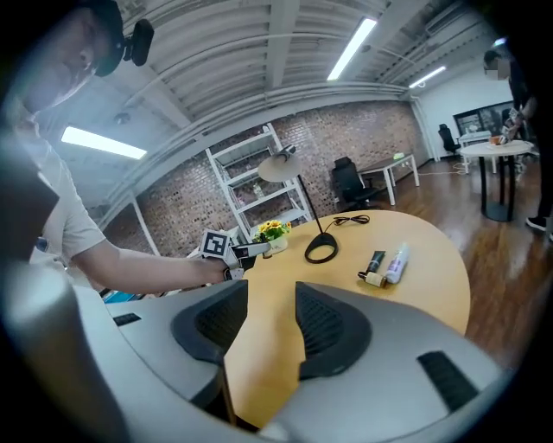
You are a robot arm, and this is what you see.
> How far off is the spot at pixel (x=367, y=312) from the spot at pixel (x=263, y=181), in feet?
8.1 feet.
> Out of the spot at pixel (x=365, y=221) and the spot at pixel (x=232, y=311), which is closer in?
The spot at pixel (x=232, y=311).
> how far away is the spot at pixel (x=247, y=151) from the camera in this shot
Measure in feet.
6.8 feet.
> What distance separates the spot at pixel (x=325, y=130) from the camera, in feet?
7.8 feet.
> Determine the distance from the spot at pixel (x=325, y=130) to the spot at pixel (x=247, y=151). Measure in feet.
5.7 feet.
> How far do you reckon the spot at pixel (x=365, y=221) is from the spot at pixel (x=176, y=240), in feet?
10.4 feet.
